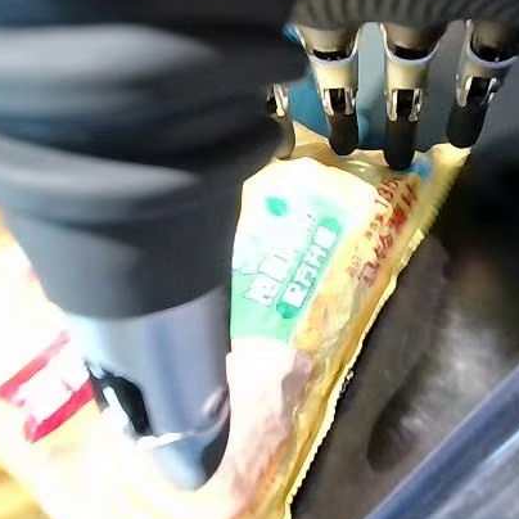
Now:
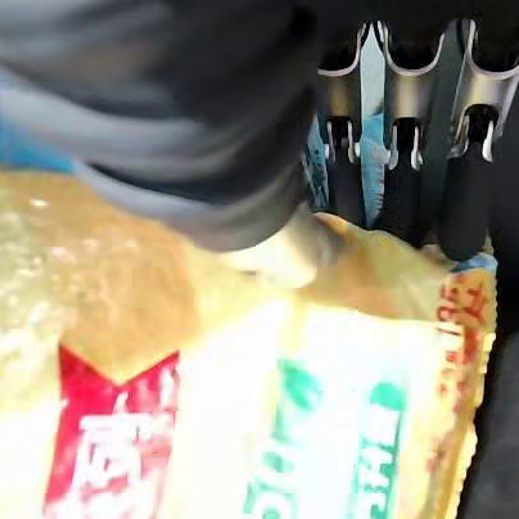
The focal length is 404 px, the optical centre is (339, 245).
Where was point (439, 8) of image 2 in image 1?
on the gripper
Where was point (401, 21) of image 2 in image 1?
on the gripper
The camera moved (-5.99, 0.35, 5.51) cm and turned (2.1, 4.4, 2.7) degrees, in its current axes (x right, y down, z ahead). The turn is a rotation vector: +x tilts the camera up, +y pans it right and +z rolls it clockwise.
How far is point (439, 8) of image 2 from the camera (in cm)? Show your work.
In image 1: it moves with the camera, so can't triangulate
Depth: about 7.1 cm
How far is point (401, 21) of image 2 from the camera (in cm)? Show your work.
In image 1: it moves with the camera, so can't triangulate
Depth: about 7.3 cm
